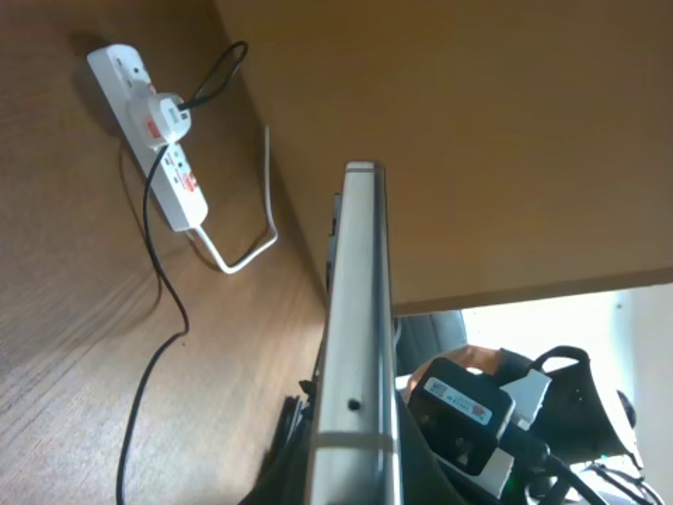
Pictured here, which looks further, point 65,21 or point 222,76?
point 222,76

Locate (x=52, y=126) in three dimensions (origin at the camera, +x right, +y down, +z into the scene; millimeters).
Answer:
(-248, -110, 414)

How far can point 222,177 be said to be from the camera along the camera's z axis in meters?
0.697

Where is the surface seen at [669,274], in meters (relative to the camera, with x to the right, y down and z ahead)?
(0.652, 0.042, 0.842)

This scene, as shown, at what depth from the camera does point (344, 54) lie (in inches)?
31.51

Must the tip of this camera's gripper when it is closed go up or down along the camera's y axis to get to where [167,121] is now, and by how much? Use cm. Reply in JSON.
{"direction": "up", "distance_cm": 16.9}

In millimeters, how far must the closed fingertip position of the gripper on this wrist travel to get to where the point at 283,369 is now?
691

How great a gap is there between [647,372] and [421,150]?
7.905ft

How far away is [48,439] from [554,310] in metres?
2.491

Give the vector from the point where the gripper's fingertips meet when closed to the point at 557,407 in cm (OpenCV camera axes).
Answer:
(12.8, 6.0, 17.0)

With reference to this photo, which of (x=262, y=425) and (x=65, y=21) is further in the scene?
(x=262, y=425)

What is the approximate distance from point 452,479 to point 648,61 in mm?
788

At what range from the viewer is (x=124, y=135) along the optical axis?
1.646 ft

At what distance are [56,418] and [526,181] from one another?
0.779 m

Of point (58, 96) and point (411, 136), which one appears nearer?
point (58, 96)

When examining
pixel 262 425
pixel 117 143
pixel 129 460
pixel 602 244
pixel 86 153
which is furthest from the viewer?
pixel 602 244

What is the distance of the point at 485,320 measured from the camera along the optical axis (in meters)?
2.490

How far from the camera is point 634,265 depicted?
2.799 ft

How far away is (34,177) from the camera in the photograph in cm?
38.6

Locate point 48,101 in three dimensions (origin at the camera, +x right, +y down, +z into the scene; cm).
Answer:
(-25.3, -13.3, 41.5)

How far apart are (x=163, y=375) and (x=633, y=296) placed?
2.519m

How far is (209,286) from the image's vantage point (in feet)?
1.971

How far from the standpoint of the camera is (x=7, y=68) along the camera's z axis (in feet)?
1.261

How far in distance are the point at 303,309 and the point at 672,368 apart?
250.3 cm

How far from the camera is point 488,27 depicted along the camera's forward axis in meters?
0.734

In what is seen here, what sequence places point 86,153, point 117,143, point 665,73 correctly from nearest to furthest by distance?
point 86,153 < point 117,143 < point 665,73

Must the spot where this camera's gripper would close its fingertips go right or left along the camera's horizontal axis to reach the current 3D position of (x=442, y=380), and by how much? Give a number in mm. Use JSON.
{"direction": "right", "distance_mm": 44}
